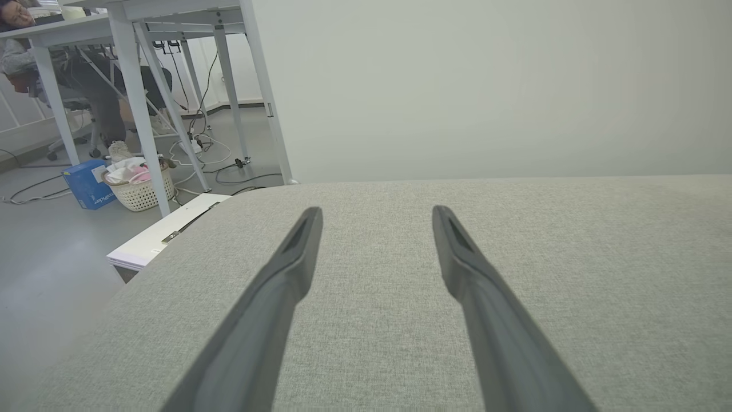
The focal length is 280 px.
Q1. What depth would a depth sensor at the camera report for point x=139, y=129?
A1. 932 millimeters

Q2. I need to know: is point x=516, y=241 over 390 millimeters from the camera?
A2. no

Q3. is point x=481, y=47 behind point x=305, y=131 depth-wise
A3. no

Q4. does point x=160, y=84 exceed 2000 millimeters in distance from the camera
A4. no

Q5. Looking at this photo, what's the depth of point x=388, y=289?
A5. 269 millimeters

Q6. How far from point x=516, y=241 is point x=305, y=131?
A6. 561 millimeters

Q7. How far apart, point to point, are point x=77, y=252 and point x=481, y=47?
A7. 1606 millimeters

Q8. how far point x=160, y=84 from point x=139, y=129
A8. 347 millimeters

